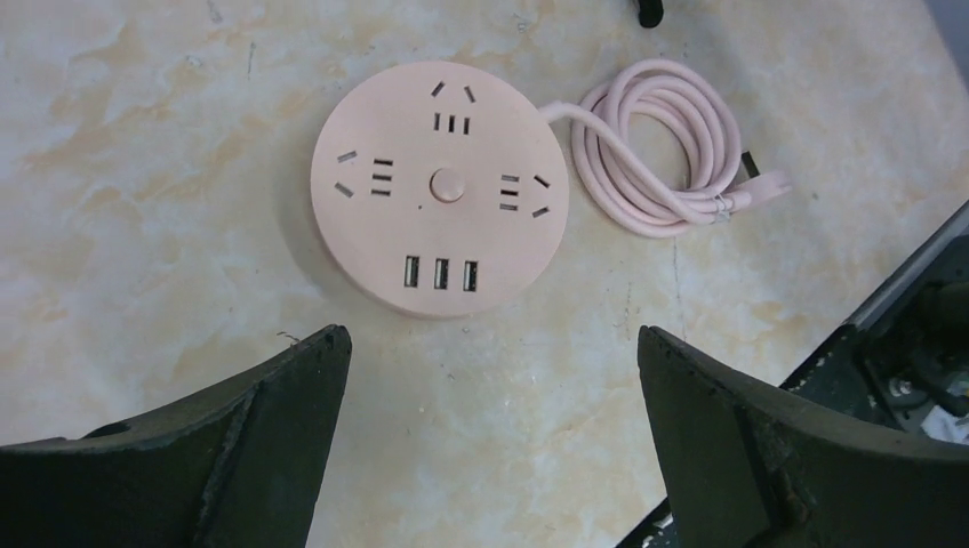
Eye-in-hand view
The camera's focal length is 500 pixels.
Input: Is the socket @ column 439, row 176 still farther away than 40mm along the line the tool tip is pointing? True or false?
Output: True.
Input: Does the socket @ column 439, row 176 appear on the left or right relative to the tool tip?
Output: Left.
